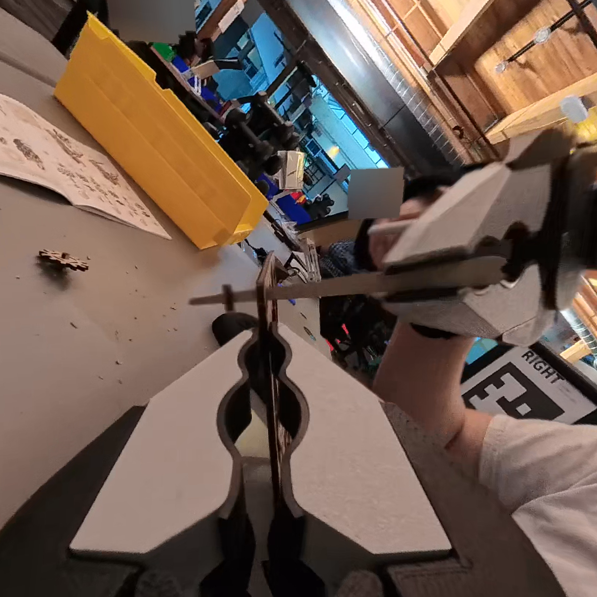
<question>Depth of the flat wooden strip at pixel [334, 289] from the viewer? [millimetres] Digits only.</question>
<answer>136</answer>
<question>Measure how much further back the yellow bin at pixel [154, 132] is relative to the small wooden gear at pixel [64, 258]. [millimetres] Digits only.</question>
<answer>275</answer>
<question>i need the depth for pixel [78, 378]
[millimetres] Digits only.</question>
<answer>199</answer>
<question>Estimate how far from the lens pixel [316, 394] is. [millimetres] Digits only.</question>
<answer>96</answer>
